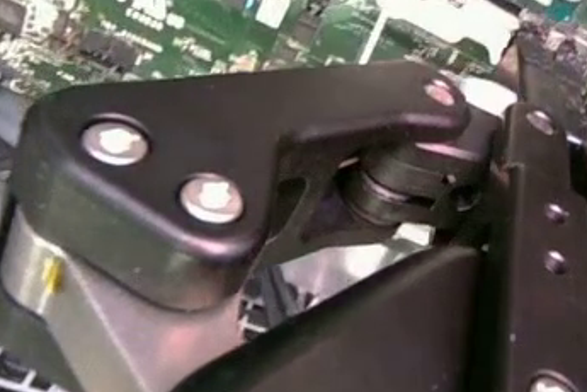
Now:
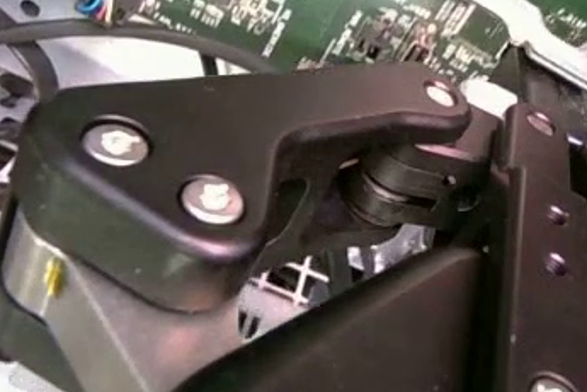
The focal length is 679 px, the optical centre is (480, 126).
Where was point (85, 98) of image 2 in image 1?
on the gripper
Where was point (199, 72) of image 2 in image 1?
hidden
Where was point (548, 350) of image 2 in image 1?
on the gripper
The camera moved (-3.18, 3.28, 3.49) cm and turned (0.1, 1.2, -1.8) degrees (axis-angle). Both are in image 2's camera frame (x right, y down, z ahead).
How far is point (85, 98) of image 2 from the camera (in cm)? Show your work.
Same point in image 1: it moves with the camera, so can't triangulate
Depth by eye ≈ 7.4 cm
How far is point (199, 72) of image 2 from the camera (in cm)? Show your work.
Same point in image 1: hidden, so can't triangulate
Depth by eye ≈ 22.3 cm
